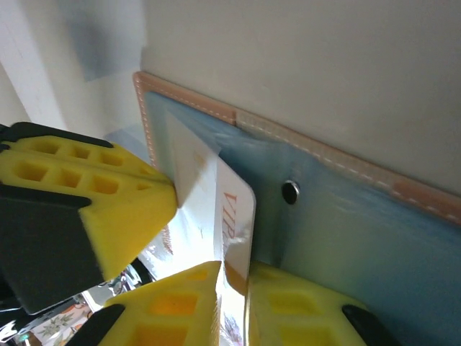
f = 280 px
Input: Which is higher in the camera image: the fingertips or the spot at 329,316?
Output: In the camera image, the fingertips appear higher than the spot at 329,316.
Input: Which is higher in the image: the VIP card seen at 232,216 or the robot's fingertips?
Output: The VIP card seen at 232,216 is higher in the image.
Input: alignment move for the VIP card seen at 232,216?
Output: Slide 0.0 centimetres to the left and 2.2 centimetres up.
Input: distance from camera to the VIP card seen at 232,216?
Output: About 8.5 centimetres from the camera.
